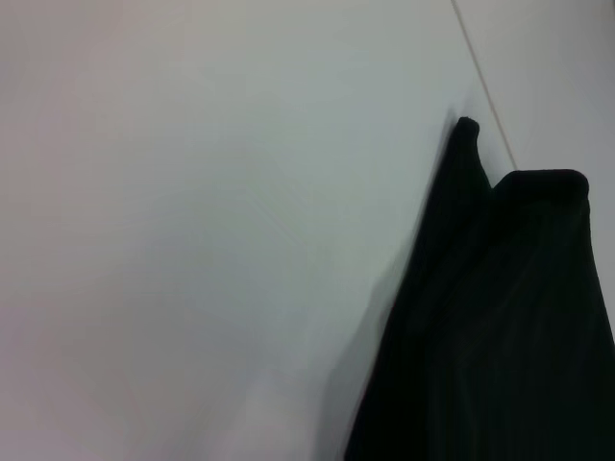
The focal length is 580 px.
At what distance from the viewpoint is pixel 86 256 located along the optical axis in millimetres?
128

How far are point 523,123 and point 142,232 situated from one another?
0.335m

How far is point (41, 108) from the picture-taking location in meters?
0.123

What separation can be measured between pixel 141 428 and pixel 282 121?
0.335 feet

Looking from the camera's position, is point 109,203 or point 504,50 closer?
point 109,203

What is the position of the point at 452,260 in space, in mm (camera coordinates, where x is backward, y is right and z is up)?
(-271, 70, -12)

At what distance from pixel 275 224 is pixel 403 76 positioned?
0.121 m

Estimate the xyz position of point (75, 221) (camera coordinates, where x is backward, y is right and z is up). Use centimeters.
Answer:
(-12.7, -4.8, 0.3)

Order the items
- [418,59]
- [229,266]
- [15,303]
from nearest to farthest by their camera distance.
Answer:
1. [15,303]
2. [229,266]
3. [418,59]

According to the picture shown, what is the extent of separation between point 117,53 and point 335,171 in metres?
0.093

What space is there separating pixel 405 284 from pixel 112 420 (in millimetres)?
145

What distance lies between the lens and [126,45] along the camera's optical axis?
142 millimetres

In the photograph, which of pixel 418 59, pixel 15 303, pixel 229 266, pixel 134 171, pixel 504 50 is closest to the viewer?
pixel 15 303

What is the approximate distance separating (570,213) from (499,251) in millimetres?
41

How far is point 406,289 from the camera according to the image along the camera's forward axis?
0.245 m

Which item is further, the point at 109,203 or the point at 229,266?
the point at 229,266

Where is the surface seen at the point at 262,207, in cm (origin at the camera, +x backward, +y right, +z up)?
(-17.7, -1.2, 0.8)

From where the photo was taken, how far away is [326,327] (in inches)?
7.76

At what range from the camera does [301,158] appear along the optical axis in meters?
0.195

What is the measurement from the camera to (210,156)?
161 millimetres

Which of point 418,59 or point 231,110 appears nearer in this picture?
point 231,110

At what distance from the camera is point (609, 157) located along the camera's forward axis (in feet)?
2.134

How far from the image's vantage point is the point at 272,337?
17.5 centimetres
